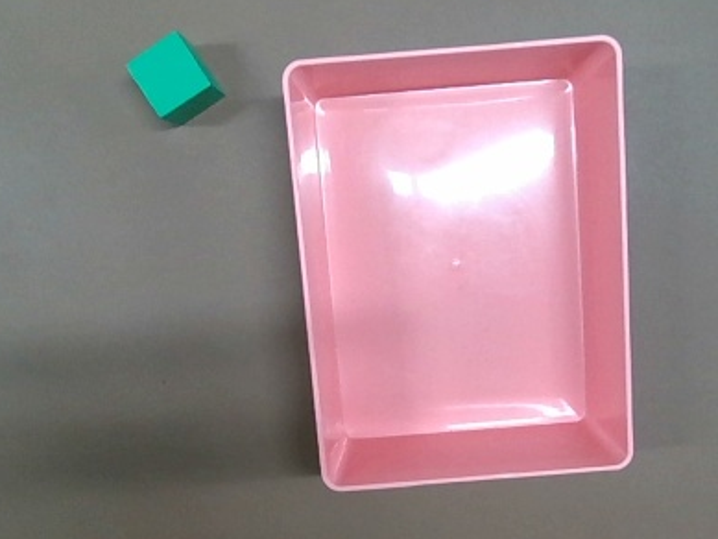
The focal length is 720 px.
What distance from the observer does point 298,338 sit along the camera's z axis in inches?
24.91

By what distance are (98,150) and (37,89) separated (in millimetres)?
70

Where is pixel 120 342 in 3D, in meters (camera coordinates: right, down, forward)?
(-0.211, 0.066, 0.643)

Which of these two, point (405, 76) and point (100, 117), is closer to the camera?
point (405, 76)

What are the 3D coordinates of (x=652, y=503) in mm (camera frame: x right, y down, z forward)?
(270, 214, 625)

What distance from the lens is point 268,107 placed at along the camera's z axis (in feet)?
2.029

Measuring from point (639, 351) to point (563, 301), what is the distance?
0.082 m

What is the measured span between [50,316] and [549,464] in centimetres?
44.8

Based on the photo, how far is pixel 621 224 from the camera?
0.516m

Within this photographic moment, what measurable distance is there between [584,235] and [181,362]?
36.9 centimetres

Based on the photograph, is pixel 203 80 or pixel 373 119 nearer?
pixel 203 80

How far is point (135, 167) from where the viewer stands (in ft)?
2.065

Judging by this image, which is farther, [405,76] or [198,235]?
[198,235]

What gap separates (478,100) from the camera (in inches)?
23.97

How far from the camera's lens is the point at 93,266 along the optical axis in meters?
0.639

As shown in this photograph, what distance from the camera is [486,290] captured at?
621 millimetres

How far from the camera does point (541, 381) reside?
62.6 cm

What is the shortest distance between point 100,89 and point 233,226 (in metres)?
0.157

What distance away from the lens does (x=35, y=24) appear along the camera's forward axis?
24.59 inches

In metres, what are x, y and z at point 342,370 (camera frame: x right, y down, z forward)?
(-0.014, 0.090, 0.635)

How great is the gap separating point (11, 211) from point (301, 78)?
0.942ft
